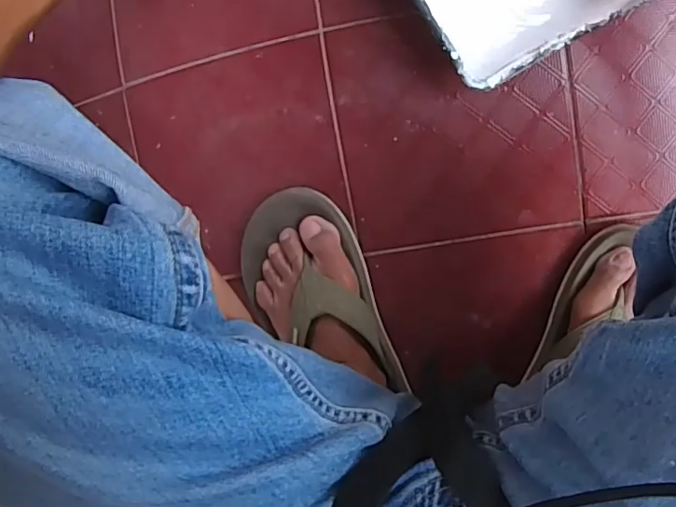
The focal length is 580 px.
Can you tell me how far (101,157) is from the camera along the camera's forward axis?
0.23 metres

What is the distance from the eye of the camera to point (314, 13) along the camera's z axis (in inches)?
18.04

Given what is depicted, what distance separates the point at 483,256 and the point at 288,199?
0.18 meters

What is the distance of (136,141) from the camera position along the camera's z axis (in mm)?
519

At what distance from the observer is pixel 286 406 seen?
0.26m

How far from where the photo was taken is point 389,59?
461mm

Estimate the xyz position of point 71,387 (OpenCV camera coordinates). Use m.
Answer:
(-0.095, 0.043, 0.180)

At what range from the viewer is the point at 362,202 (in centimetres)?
49.9

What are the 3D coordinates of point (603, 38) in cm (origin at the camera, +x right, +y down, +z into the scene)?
(21.2, -18.5, 41.7)

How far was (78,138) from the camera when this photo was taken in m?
0.22

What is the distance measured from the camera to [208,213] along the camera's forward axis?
1.750 ft

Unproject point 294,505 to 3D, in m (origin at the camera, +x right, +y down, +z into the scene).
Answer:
(-0.028, 0.128, 0.276)

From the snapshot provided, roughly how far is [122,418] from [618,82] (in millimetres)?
439

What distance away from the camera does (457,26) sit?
387mm
